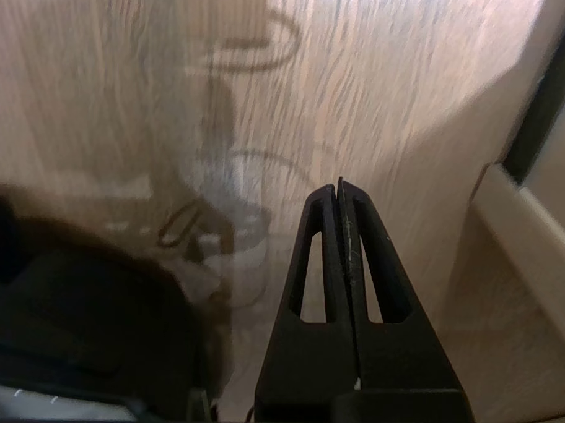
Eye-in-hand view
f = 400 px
is the surface at (15, 342) nearer to camera compared to the surface at (545, 172)
True or false? -> true
is the surface at (65, 282) nearer to camera compared to the surface at (453, 198)
True or false? -> true
is the surface at (404, 10) nearer to camera compared to the surface at (267, 183)
True or false? -> true
